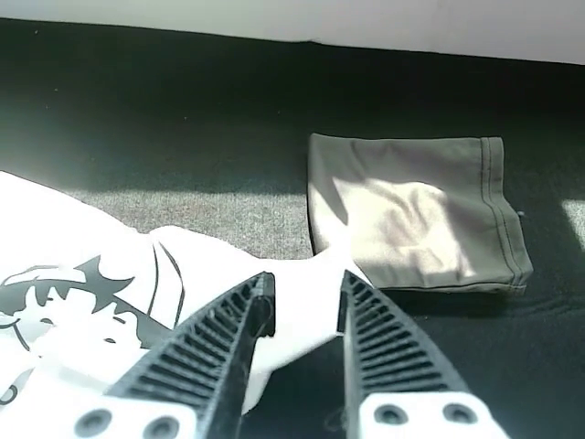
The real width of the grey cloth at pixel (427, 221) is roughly 17.1 cm.
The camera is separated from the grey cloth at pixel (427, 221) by 35.0 cm.
